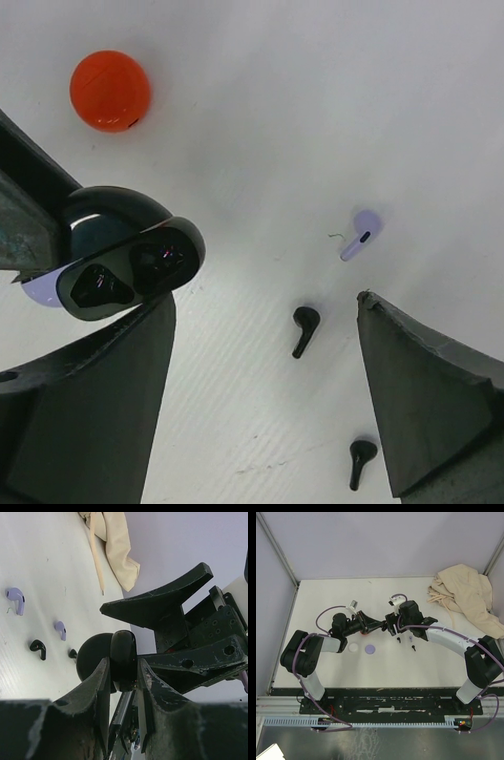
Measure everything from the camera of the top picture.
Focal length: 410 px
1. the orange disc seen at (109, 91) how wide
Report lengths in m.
Approximately 0.049 metres.
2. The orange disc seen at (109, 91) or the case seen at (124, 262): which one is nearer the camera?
The case is the nearer one.
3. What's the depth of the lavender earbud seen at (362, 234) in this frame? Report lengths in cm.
Depth: 24.1 centimetres.
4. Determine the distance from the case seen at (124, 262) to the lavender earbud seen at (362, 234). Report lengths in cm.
Close to 15.9 centimetres.
